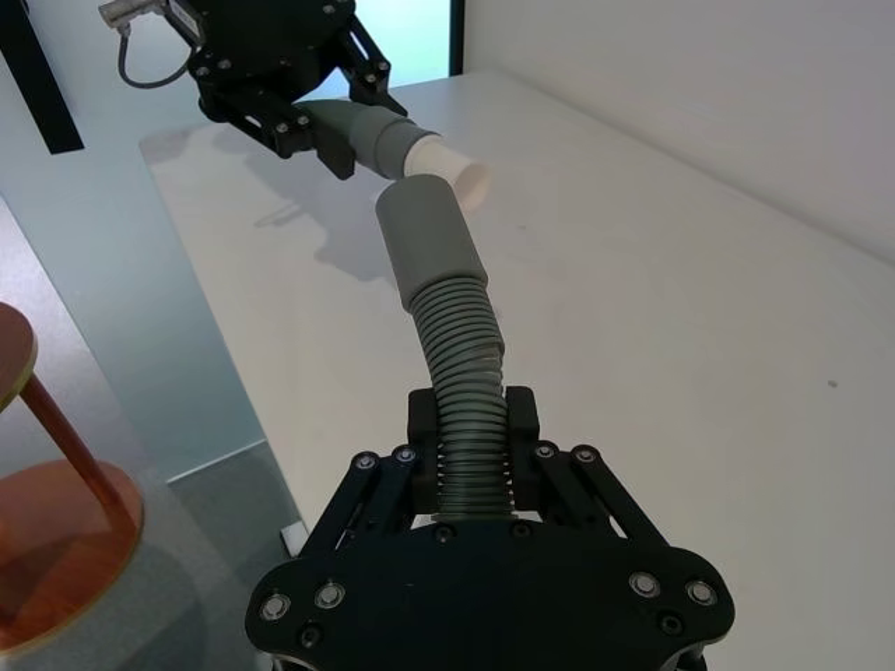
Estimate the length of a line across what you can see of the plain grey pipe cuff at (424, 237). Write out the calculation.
Actual size ≈ 2.8 cm
Edges: (387, 250), (466, 224)
Size in pixels = √((466 − 387)² + (250 − 224)²) = 83 px
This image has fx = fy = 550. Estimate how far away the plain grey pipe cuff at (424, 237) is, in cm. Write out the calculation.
Distance = focal length × actual size ÷ size in pixels = 550 × 2.8 ÷ 83 = 18.6 cm
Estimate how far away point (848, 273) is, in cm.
40.4
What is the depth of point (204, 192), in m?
0.531
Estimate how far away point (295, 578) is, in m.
0.114
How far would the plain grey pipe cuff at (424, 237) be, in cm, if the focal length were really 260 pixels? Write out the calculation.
Distance = focal length × actual size ÷ size in pixels = 260 × 2.8 ÷ 83 = 8.8 cm
